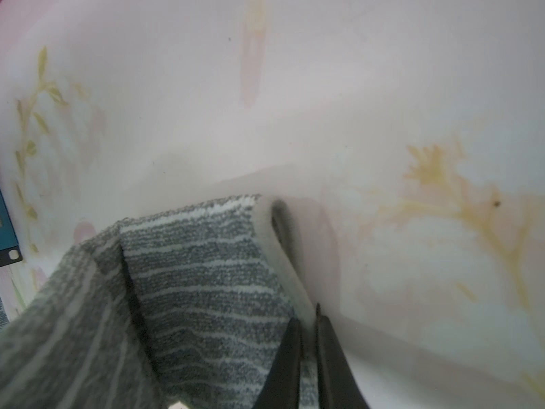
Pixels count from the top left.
Query: Please say if the cloth at (160,311) is on the left or right of the tool.
Result: left
Query: Along the viewing direction, how far away is the cloth at (160,311)?
Result: 12.4 cm
